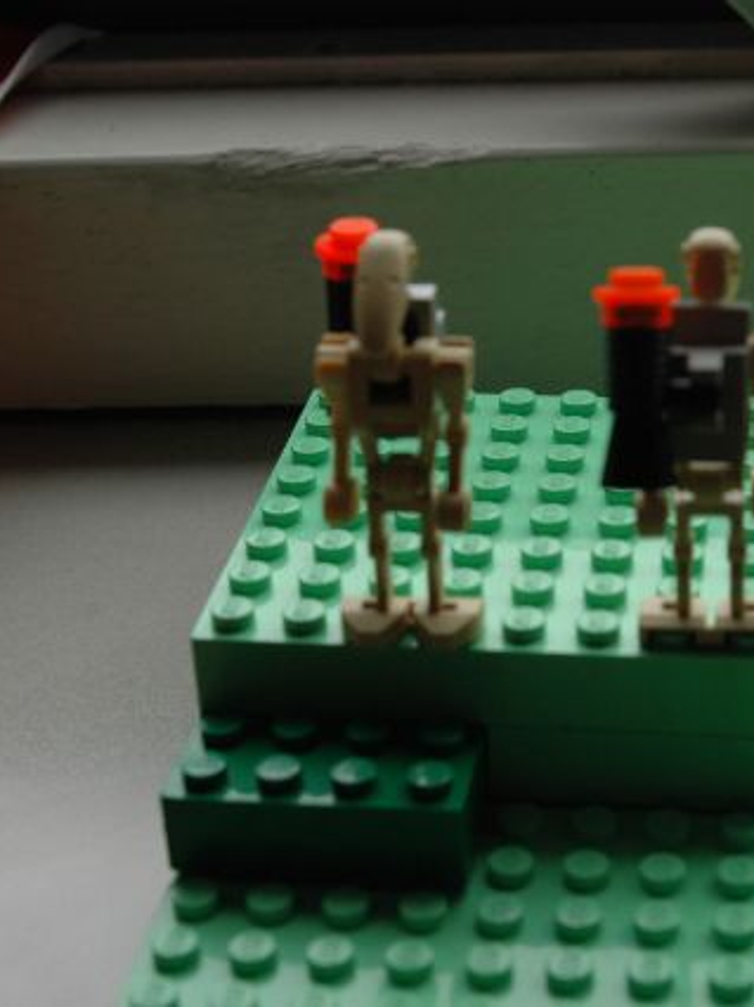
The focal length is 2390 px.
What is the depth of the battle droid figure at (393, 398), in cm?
25.2
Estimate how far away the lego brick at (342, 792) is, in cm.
25.7
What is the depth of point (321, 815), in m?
0.25
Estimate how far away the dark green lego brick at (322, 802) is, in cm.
25.7
